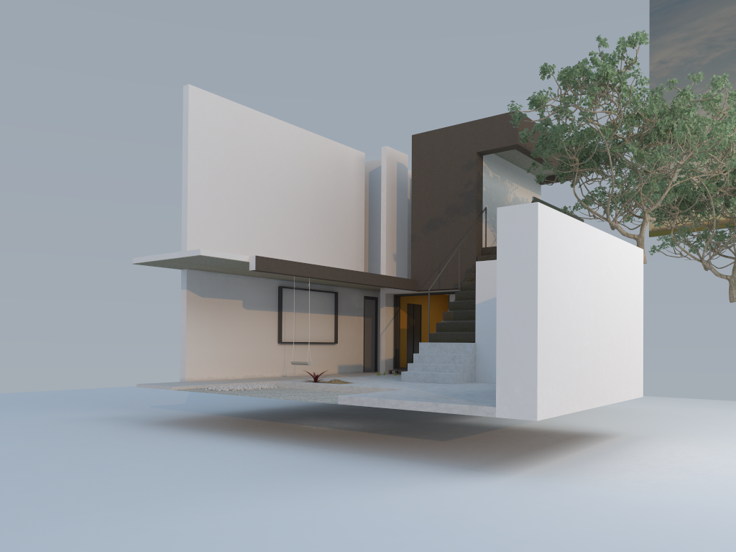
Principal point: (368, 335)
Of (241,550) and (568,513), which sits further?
(568,513)

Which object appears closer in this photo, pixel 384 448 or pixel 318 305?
pixel 384 448

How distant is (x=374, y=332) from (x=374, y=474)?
1025 centimetres

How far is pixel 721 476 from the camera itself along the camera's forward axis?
7.08 m

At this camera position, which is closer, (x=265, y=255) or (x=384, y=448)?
(x=384, y=448)

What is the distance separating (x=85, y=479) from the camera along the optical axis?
6690 millimetres

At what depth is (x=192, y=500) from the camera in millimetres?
5841

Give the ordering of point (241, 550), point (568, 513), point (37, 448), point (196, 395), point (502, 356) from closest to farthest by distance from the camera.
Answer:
point (241, 550) < point (568, 513) < point (502, 356) < point (37, 448) < point (196, 395)

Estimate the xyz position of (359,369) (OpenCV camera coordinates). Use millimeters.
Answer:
(-216, 865, 16585)

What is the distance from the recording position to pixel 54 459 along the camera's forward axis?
7.82m

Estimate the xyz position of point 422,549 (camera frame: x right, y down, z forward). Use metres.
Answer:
(0.39, 1.51, 4.50)

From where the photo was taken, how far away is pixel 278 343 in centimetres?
1428

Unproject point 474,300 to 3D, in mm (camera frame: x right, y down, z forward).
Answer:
(2207, -743, 13123)

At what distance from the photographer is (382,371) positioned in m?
16.1

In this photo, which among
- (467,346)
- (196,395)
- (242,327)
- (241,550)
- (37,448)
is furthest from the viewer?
(196,395)

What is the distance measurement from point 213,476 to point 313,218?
30.7 feet

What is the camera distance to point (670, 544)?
15.3ft

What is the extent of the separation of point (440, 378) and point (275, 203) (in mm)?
5779

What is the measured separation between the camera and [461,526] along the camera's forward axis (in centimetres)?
508

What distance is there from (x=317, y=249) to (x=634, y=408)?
8.31 meters

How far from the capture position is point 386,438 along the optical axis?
9.74 meters

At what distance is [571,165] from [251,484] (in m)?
8.59

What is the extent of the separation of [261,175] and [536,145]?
19.1ft
